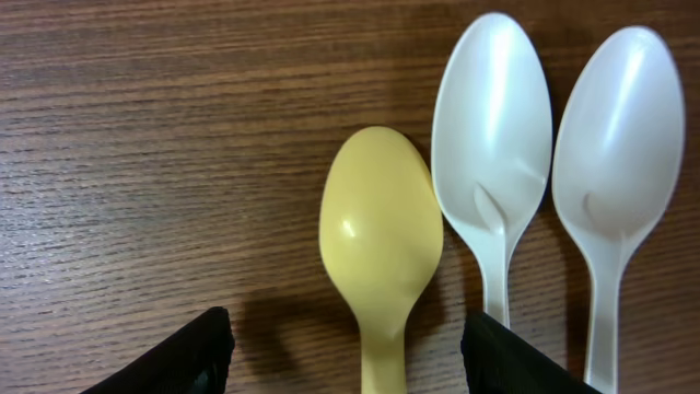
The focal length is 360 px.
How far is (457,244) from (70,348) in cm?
11.5

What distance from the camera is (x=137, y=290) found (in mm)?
100

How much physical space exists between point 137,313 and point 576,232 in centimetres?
12.7

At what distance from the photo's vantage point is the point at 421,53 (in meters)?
0.107

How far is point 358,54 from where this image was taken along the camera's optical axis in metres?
0.106

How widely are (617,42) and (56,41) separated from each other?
0.505 ft

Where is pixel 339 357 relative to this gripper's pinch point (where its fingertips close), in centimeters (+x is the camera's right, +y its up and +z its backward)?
(-0.2, -1.3, -1.0)

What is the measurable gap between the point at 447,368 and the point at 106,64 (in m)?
0.134

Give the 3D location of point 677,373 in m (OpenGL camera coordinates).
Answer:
(0.105, -0.057, -0.112)

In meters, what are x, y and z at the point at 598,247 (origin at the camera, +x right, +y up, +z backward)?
(0.072, -0.015, -0.101)

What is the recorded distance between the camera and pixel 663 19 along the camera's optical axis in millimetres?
113

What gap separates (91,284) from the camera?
0.099 metres

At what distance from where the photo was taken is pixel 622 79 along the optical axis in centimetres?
9.3

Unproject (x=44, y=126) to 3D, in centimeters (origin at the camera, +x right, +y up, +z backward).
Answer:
(-8.5, 2.0, -9.9)

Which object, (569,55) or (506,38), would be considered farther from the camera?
(569,55)

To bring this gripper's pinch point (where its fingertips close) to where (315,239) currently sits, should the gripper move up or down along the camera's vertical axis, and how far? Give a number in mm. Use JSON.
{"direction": "up", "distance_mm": 22}

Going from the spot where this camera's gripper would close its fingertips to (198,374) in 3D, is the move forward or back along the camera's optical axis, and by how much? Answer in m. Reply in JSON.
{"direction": "back", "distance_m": 0.019}

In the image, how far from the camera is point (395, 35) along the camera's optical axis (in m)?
0.106

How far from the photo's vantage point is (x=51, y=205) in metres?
0.099

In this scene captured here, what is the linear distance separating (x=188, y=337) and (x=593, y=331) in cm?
11.2

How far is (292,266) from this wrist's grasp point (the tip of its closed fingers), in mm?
23

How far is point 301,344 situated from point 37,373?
7.3cm

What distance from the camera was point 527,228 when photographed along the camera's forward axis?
0.109m
